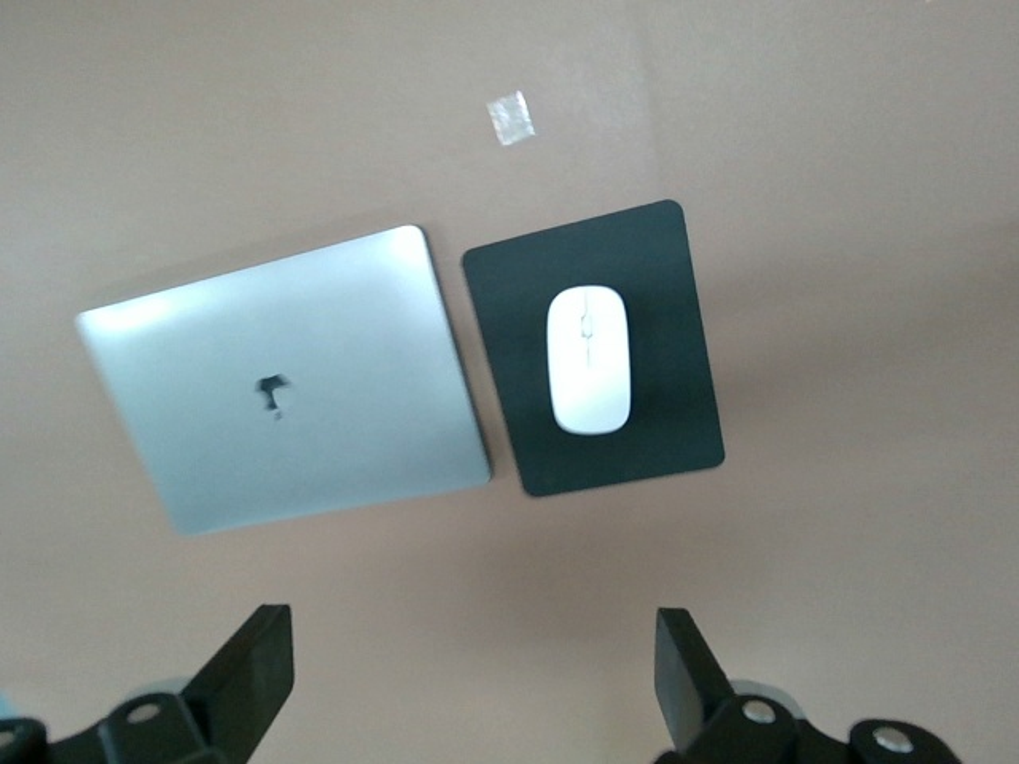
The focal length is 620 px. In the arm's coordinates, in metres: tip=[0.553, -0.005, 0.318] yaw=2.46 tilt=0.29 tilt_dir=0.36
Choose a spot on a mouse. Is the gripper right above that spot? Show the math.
Mouse: at (589, 333)
Where the gripper would land: (561, 337)
Gap right in the picture ~ 0.021 m
Gap up in the picture ~ 0.003 m
Picture right, in the arm's axes = (cos(yaw), sin(yaw)) = (cos(2.46), sin(2.46)) = (-0.777, 0.630)
Picture up, in the arm's axes = (-sin(yaw), cos(yaw)) = (-0.630, -0.777)
Move = gap right * picture right + gap up * picture up = 0.021 * (-0.777, 0.630) + 0.003 * (-0.630, -0.777) = (-0.018, 0.011) m
Target = tip + move = (0.553, -0.005) + (-0.018, 0.011) = (0.535, 0.006) m
Length of the move = sqrt((-0.018)**2 + 0.011**2) = 0.021 m
Lined up (within 0.02 m)? 0.021 >= 0.02, so no
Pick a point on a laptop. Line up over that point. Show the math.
Laptop: at (292, 385)
Where the gripper would land: (561, 337)
Gap right in the picture ~ -0.216 m
Gap up in the picture ~ -0.046 m
Picture right, in the arm's axes = (cos(yaw), sin(yaw)) = (cos(2.46), sin(2.46)) = (-0.777, 0.630)
Picture up, in the arm's axes = (-sin(yaw), cos(yaw)) = (-0.630, -0.777)
Move = gap right * picture right + gap up * picture up = -0.216 * (-0.777, 0.630) + (-0.046) * (-0.630, -0.777) = (0.197, -0.100) m
Target = tip + move = (0.553, -0.005) + (0.197, -0.100) = (0.750, -0.105) m
Length of the move = sqrt(0.197**2 + (-0.100)**2) = 0.221 m
Already lined up (within 0.02 m)? 0.221 >= 0.02, so no
